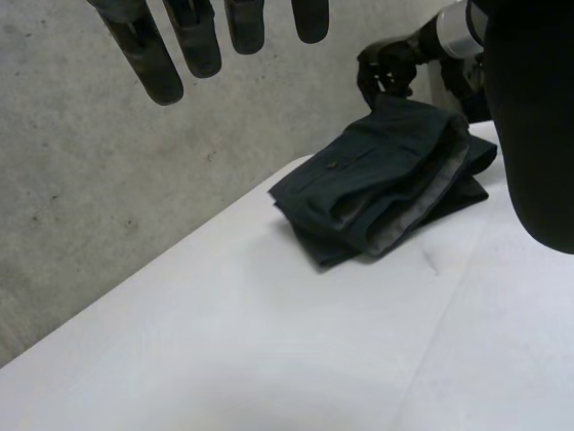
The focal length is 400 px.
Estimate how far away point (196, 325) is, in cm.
43.5
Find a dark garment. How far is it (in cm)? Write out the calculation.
Pixel: (397, 171)
Edge pixels: (310, 252), (462, 121)
Span in the image = √((462 - 310)² + (252 - 121)²) = 201 px
Actual span ≈ 23.2 cm
Distance = focal length × actual span / span in the image = 400 × 23.2 / 201 = 46.2 cm
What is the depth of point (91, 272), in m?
0.622
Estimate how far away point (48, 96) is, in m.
0.594
